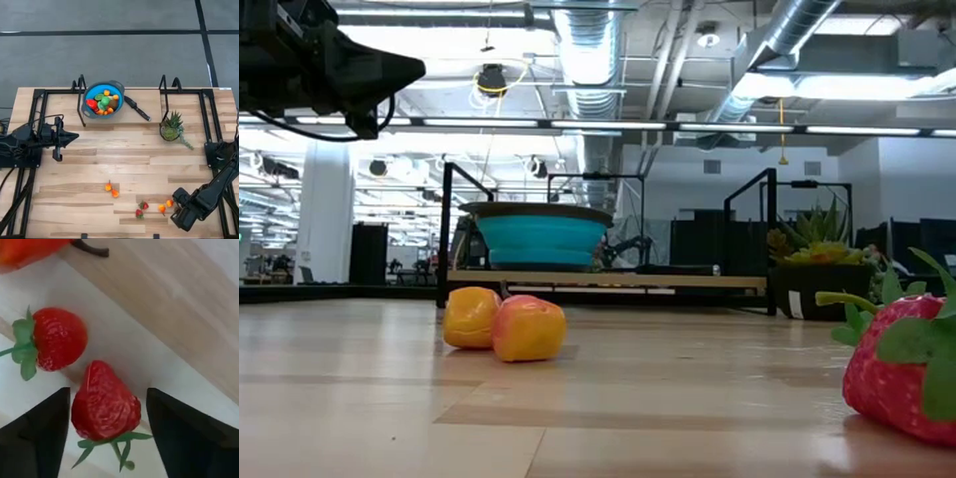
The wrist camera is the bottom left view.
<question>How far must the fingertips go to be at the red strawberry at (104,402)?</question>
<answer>2.1 centimeters</answer>
